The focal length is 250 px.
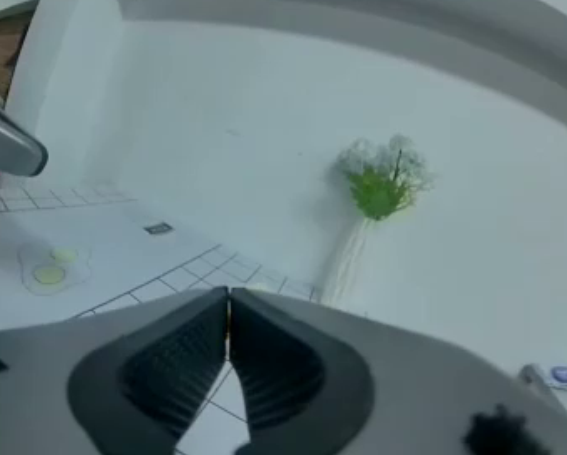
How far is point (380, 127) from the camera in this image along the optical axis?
518 millimetres

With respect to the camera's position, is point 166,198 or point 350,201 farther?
point 166,198

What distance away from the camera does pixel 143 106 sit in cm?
61.7

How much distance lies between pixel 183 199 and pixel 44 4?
95.6 cm

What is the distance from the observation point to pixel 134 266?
0.40 meters

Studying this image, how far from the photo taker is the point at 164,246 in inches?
20.07

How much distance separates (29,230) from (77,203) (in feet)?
0.61

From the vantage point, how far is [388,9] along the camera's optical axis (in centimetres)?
44.3

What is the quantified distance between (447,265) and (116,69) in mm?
1107

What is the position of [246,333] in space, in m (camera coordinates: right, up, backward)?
(-0.014, -0.044, -0.105)

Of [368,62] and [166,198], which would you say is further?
[166,198]

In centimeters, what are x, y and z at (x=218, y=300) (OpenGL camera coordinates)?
(-2.6, -3.1, -10.6)

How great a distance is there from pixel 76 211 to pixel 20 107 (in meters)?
0.58

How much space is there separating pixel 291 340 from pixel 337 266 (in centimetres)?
45.4

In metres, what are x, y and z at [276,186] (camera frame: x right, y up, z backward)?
(-0.014, 0.095, -0.591)

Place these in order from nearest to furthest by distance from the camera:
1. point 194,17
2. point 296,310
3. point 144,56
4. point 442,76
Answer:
point 296,310
point 442,76
point 194,17
point 144,56

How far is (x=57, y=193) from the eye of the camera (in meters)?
0.47

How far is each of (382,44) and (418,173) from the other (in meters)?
0.33

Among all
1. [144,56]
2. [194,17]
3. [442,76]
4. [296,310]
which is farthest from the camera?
[144,56]

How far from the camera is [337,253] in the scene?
59.7cm

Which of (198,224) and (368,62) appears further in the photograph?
(198,224)

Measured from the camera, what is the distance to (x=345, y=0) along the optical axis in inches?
17.93

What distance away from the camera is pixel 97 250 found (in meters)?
0.39
